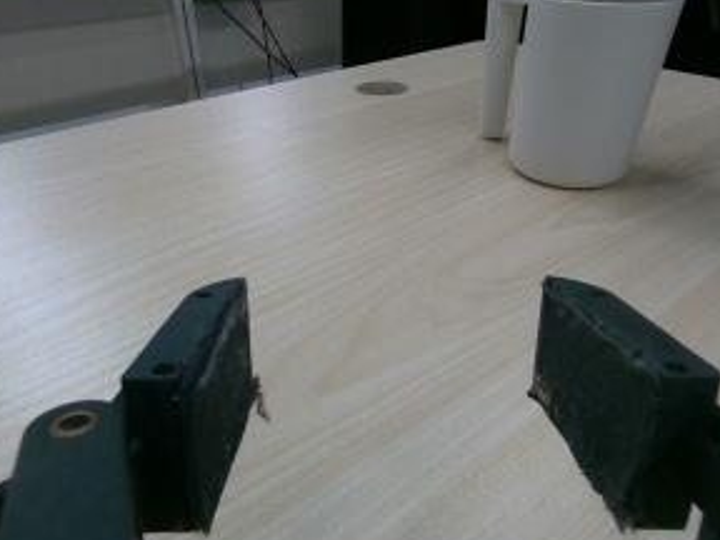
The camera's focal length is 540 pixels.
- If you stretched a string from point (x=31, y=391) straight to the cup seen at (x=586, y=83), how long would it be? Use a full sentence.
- The segment joining point (x=31, y=391) and the cup seen at (x=586, y=83) has a length of 27.9 centimetres.
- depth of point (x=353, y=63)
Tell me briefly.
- By my estimate, point (x=353, y=63) is 142.3 centimetres from the camera.
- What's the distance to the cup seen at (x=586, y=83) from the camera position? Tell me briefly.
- The depth at the cup seen at (x=586, y=83) is 27.5 centimetres.
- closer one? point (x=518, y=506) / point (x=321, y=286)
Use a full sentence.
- Looking at point (x=518, y=506) and point (x=321, y=286), the camera sits closer to point (x=518, y=506).
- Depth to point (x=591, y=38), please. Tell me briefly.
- In camera coordinates, point (x=591, y=38) has a depth of 26.2 centimetres.
